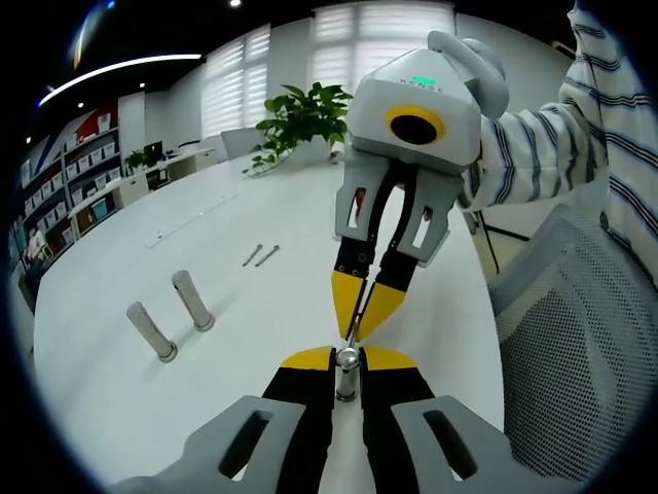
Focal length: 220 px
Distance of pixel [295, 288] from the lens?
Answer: about 0.246 m
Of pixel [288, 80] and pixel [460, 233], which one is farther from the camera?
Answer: pixel [288, 80]
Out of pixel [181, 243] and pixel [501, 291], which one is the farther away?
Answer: pixel [181, 243]
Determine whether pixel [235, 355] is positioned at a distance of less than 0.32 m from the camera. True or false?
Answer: true
